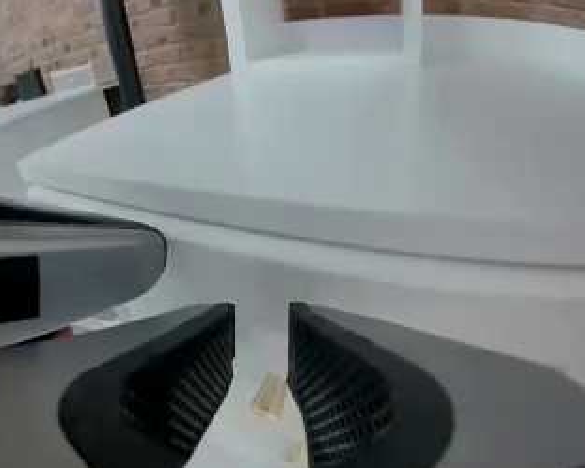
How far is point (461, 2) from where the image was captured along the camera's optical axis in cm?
45.9

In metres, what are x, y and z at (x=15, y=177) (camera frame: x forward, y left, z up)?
(0.550, 0.734, 0.108)

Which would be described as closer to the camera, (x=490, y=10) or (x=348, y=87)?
(x=348, y=87)

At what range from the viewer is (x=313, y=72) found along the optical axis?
352 millimetres

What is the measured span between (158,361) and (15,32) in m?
1.807

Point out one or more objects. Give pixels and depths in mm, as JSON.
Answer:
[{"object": "desktop", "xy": [459, 151], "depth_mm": 138}]

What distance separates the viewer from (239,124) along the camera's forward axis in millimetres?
176

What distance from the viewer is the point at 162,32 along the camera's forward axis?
0.671 metres

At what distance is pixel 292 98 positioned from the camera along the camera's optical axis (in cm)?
22.8

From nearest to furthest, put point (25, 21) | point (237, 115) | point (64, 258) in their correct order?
point (64, 258) < point (237, 115) < point (25, 21)

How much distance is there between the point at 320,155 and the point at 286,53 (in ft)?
1.711

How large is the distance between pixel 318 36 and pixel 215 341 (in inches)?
24.90

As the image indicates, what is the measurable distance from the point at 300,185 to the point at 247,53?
38.5 cm

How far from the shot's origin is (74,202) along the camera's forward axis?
0.459ft

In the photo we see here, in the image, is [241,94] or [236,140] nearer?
[236,140]

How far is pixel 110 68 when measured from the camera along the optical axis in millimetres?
720

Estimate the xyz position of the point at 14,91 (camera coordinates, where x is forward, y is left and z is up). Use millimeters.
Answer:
(882, 1355, 617)

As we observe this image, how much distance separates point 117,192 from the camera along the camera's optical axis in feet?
0.436
